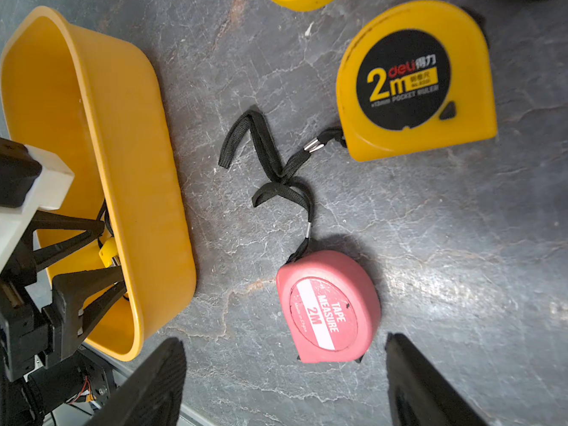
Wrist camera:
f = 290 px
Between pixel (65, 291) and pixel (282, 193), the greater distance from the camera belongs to pixel (65, 291).
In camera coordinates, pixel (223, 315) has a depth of 254 millimetres.
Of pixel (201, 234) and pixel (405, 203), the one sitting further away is pixel (201, 234).
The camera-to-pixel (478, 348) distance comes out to 147 millimetres.
